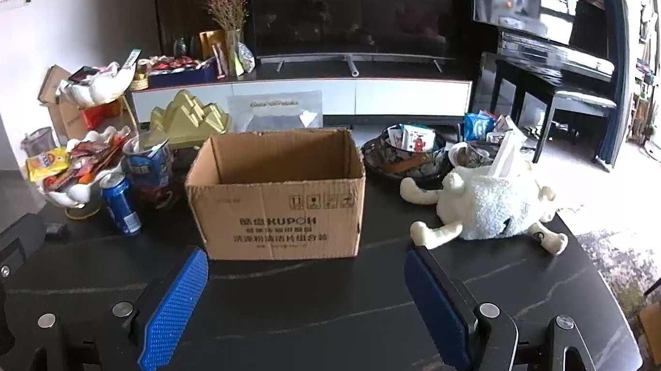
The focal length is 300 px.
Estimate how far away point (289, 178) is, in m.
0.529
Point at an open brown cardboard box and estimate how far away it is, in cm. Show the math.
Location: (277, 204)
Endpoints: (186, 197), (365, 192)
Apparent span = sqrt((365 - 186)**2 + (197 - 192)**2) = 179 px
Real span ~ 23.3 cm
Depth = focal length * real span / apparent span = 300 * 23.3 / 179 = 39.1 cm
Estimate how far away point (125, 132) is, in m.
0.632
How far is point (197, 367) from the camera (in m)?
0.286
